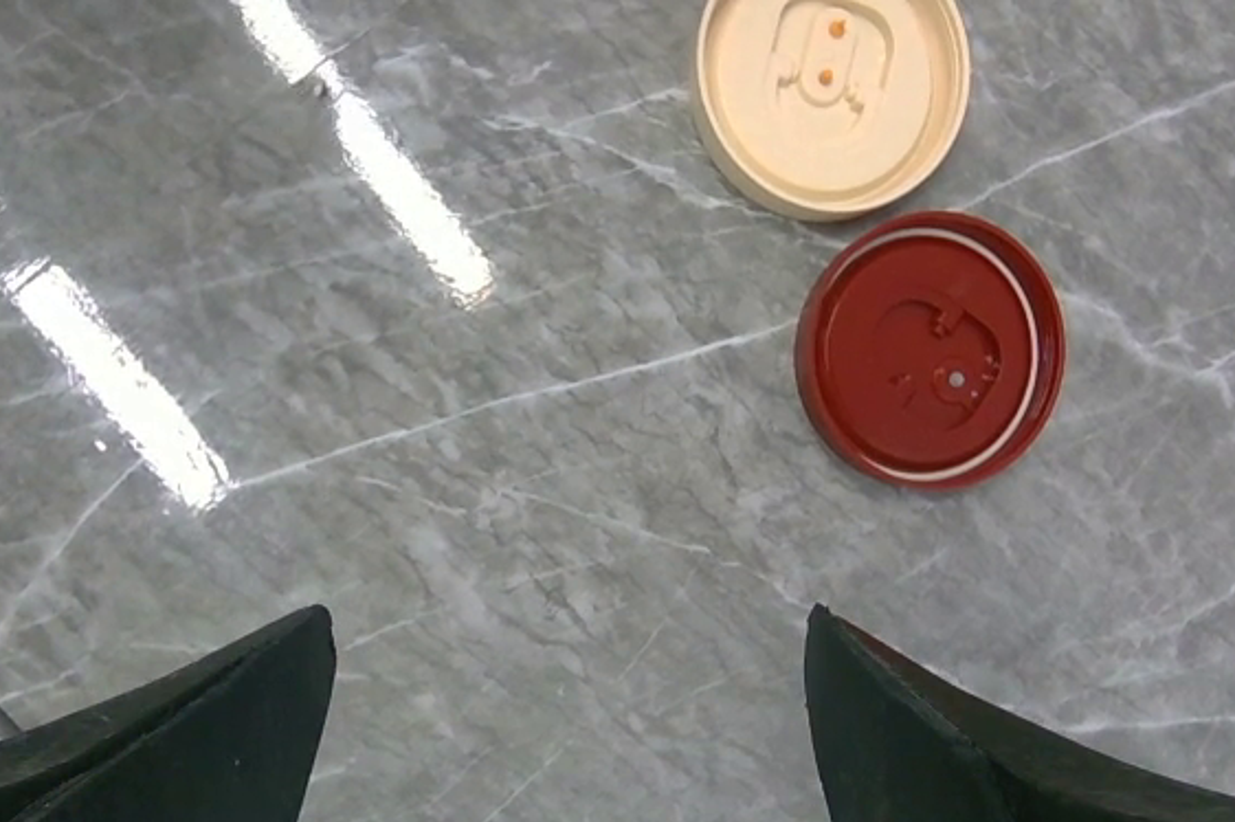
Q: Quick one: is the red lid at pixel (x=932, y=330) under 0.2 meters wide? Reply YES or NO.
A: YES
Q: need distance the cream disc lid at pixel (x=829, y=104) to the red lid at pixel (x=932, y=330)
A rough figure will do. Reply in plain English.
A: Going straight from the cream disc lid at pixel (x=829, y=104) to the red lid at pixel (x=932, y=330) covers 0.11 meters.
Q: How far back from the lens is the red lid at pixel (x=932, y=330)? A rough figure will do. Reply in plain English.
A: The red lid at pixel (x=932, y=330) lies at roughly 0.38 meters from the camera.
